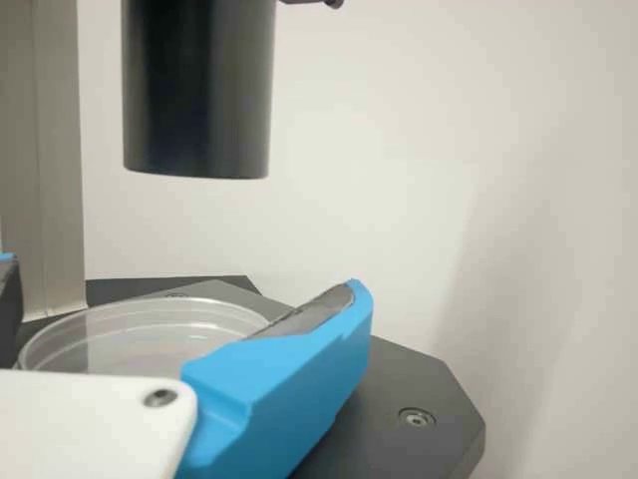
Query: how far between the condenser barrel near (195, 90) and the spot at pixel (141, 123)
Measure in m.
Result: 0.020
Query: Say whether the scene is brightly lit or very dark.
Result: brightly lit
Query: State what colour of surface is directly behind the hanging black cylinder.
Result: an off-white wall
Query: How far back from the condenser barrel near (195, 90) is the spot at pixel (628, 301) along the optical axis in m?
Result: 0.120
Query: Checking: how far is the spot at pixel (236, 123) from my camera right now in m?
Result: 0.130
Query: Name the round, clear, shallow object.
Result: a clear plastic dish
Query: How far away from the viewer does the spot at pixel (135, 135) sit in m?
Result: 0.130
